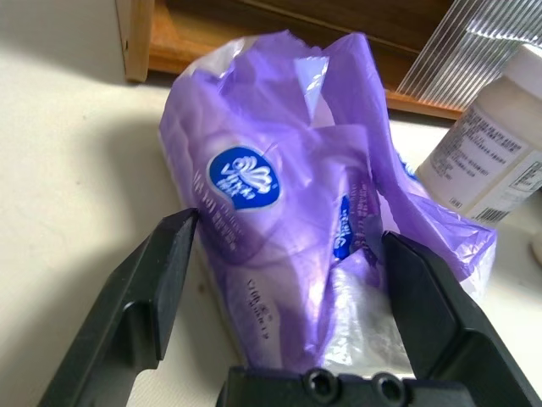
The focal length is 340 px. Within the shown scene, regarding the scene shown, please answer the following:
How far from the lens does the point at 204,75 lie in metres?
0.125

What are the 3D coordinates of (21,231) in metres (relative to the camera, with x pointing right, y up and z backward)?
(-0.085, -0.009, -0.112)

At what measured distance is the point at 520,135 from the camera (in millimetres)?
160

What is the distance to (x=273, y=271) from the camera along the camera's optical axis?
8.7 centimetres

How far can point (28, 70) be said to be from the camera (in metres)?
0.167

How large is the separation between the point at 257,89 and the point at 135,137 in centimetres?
7.2

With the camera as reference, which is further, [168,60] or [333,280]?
[168,60]

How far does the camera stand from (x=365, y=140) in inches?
4.53

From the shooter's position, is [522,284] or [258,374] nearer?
[258,374]

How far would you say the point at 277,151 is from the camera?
107mm

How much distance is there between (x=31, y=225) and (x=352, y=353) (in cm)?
11.3

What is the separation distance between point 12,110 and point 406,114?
0.288 meters

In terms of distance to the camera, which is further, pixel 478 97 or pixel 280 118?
pixel 478 97

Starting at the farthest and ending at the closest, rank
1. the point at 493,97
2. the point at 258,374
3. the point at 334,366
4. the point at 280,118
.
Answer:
the point at 493,97
the point at 280,118
the point at 334,366
the point at 258,374

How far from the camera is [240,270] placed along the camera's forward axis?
9.5cm

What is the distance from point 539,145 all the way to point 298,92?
0.126 m

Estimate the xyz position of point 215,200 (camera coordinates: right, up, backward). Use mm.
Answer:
(-17, 1, -100)

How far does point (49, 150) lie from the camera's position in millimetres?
138

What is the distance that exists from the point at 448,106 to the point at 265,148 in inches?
10.19

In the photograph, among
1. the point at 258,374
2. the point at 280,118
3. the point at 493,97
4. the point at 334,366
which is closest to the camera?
the point at 258,374

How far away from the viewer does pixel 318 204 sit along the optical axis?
0.325 feet

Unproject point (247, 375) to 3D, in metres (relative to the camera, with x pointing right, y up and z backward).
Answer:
(-0.004, -0.031, -0.061)

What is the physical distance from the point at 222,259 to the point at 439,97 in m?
0.270
